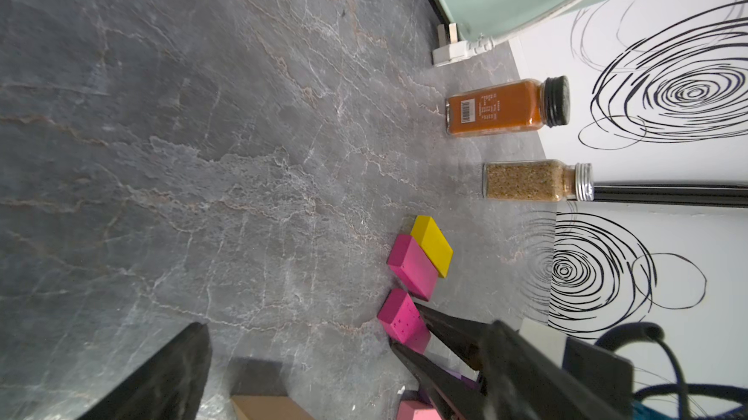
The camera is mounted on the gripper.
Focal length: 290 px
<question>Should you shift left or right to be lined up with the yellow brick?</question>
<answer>Right</answer>
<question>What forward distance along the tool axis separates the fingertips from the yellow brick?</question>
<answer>0.147m</answer>
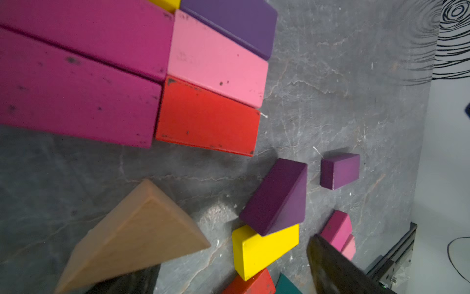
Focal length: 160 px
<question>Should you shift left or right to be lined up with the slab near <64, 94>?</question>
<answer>Left</answer>
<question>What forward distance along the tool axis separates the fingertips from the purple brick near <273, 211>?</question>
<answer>0.018m</answer>
